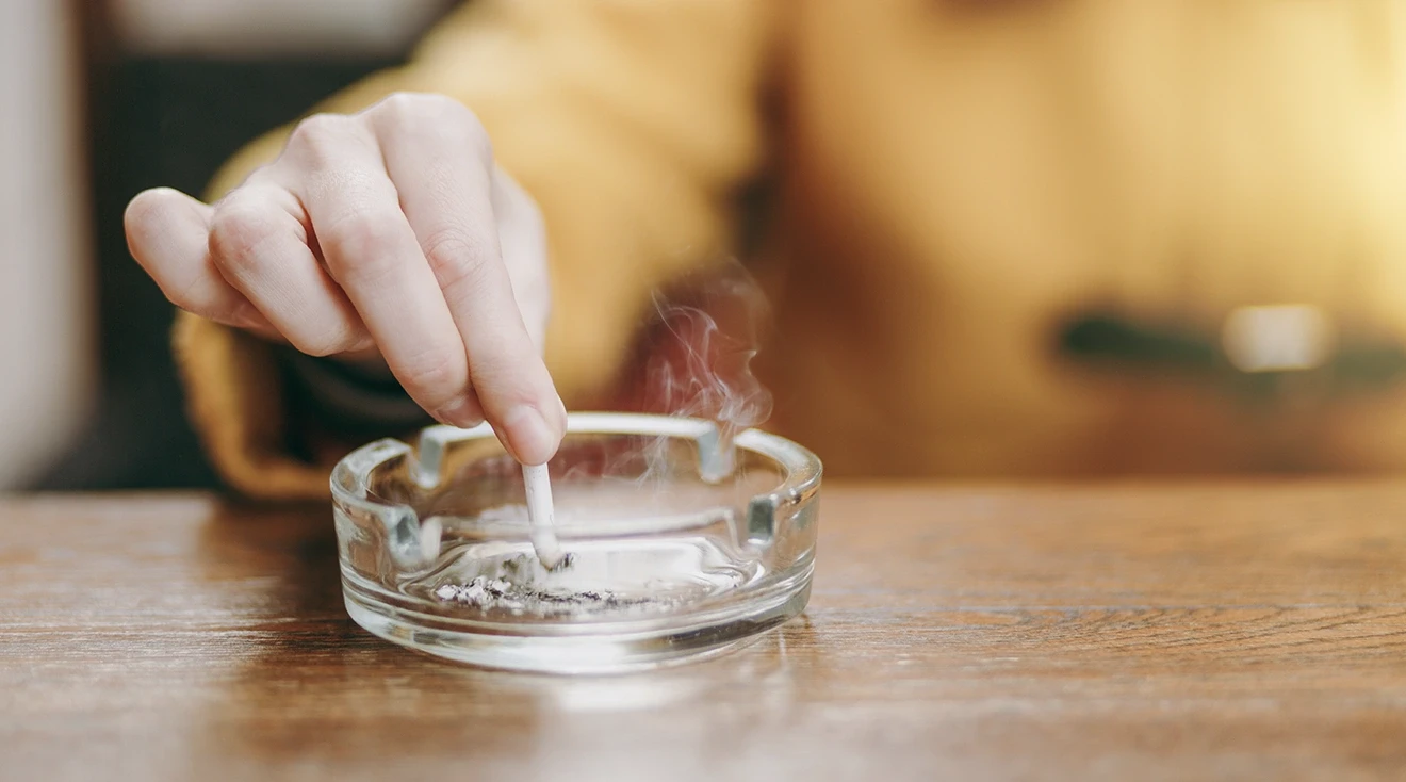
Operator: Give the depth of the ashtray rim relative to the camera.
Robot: 38.2 centimetres
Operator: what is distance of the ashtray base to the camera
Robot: 28.2 centimetres
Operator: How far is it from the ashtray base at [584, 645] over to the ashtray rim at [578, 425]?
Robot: 10.9 centimetres
